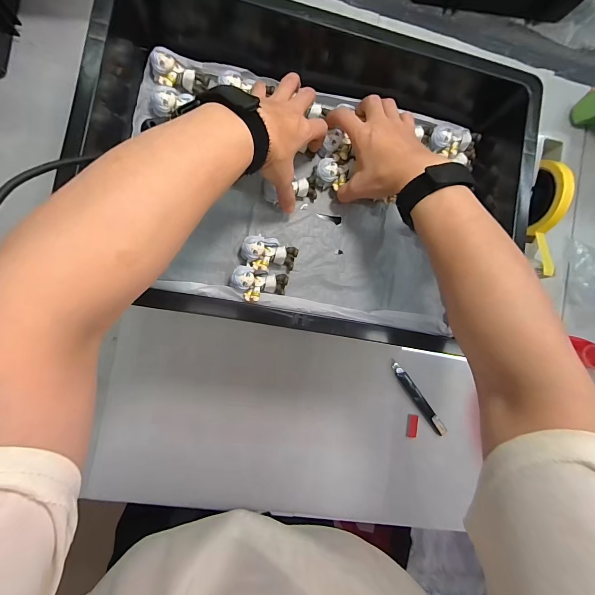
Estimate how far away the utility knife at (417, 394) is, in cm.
49.1
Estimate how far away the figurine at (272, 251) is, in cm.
36.8
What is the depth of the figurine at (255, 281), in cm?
36.1
